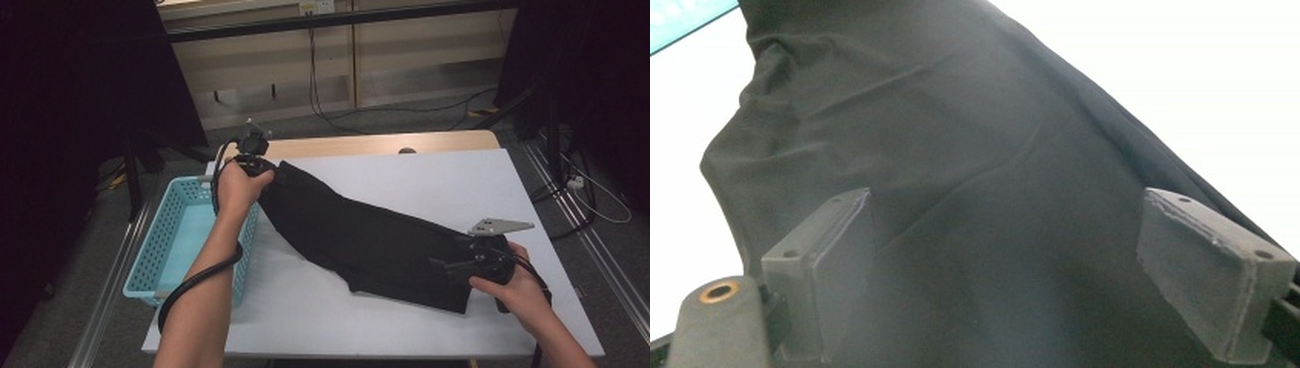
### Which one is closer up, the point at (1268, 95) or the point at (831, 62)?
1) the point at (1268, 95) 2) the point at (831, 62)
1) the point at (1268, 95)

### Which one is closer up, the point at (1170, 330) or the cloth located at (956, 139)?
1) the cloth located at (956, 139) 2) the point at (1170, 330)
2) the point at (1170, 330)

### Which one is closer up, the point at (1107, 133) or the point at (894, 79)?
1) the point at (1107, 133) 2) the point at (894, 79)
1) the point at (1107, 133)

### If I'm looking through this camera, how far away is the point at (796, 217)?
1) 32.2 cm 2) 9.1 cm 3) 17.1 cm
3) 17.1 cm

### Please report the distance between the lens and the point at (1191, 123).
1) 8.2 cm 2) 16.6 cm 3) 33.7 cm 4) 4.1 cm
2) 16.6 cm

